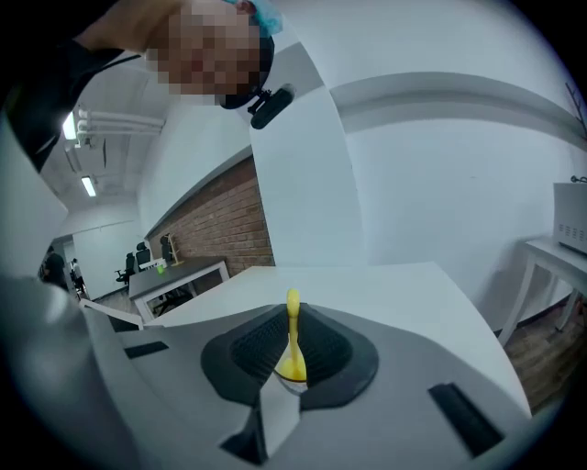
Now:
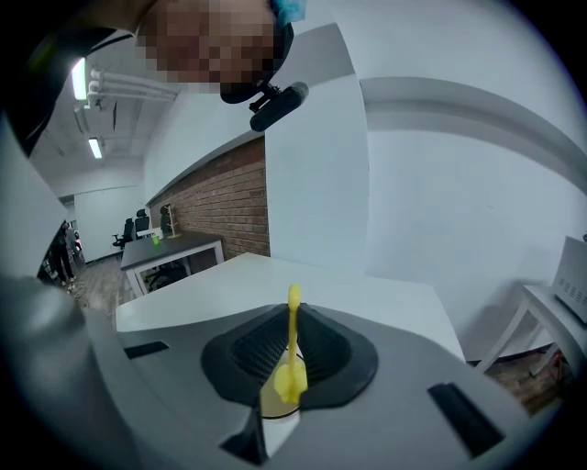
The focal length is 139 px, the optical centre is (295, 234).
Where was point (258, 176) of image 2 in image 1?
[252, 193]
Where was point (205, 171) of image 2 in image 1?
[200, 196]
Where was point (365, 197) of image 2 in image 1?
[353, 193]
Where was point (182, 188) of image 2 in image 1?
[180, 216]
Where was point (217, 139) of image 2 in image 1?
[209, 164]
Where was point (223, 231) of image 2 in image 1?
[225, 252]
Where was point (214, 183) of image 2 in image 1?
[210, 206]
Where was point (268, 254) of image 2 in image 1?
[272, 264]
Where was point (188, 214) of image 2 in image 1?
[188, 240]
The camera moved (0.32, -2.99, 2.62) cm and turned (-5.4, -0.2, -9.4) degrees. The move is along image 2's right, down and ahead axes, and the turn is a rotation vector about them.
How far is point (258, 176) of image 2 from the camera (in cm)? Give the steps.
In image 1: (252, 193)
Lens distortion: small
Corrected for the turn = (252, 193) rotated by (5.4, 0.2, 9.4) degrees = (260, 172)
Parallax in y = 172 − 176 = -4 px, too small to triangulate
Depth by eye ≈ 78.5 cm
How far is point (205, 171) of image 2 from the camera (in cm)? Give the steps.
In image 1: (200, 196)
Lens distortion: too large to triangulate
Depth by eye ≈ 104.5 cm
